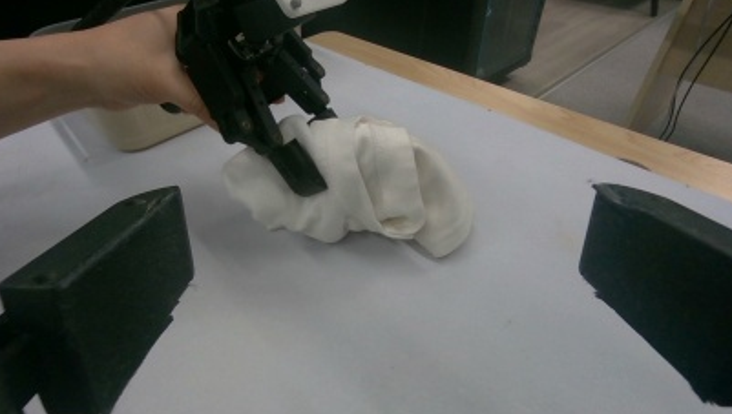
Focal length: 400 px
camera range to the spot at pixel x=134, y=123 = 15.6 in
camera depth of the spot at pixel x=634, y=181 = 14.3 in
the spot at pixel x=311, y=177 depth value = 10.4 in
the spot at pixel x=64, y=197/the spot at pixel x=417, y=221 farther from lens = The spot at pixel x=64, y=197
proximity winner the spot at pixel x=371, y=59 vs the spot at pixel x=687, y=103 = The spot at pixel x=371, y=59
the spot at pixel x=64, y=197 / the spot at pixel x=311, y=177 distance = 10.8 in
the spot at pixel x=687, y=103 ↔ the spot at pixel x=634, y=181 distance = 76.7 in
